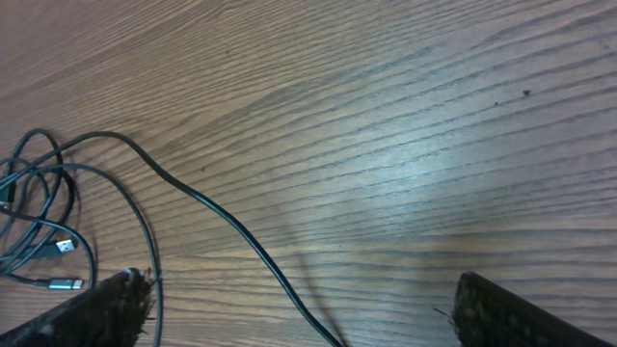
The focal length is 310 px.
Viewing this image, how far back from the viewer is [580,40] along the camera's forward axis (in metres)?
0.17

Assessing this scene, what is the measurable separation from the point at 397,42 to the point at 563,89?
9.9cm

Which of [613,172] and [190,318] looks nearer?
[613,172]

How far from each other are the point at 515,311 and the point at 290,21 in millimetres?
233

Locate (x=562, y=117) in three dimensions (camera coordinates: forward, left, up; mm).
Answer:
(175, -145, 31)

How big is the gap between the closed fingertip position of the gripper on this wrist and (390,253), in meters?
0.12

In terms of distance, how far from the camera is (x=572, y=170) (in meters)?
0.17

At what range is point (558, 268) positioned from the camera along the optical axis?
0.17m

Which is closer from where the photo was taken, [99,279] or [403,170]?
[403,170]

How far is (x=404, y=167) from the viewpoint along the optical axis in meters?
0.20

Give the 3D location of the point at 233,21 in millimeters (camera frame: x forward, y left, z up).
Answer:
(260, 60, 125)

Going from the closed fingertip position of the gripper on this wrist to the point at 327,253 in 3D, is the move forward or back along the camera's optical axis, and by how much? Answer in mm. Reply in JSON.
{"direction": "forward", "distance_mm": 125}

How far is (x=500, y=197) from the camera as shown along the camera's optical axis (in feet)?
0.60

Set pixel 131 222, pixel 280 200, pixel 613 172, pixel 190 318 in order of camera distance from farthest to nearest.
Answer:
pixel 131 222 → pixel 190 318 → pixel 280 200 → pixel 613 172

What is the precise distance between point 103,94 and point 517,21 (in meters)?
0.35

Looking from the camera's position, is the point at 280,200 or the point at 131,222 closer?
the point at 280,200

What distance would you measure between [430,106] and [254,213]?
5.81 inches

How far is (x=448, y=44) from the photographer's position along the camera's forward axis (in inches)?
7.82

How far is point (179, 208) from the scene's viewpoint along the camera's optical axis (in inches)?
10.60

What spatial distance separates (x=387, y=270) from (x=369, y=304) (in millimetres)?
26

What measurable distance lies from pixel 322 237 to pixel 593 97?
178 mm

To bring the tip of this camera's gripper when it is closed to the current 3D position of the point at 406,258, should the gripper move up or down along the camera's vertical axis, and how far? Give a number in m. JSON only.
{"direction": "down", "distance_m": 0.021}

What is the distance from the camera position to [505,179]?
0.601 feet

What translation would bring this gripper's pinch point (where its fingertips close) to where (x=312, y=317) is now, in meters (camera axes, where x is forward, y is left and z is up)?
(0.124, -0.005, -0.068)

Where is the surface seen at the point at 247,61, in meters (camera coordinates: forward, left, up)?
(0.253, 0.047, 0.090)

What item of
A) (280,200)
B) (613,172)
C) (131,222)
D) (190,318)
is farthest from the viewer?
(131,222)

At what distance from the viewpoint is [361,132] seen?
216mm
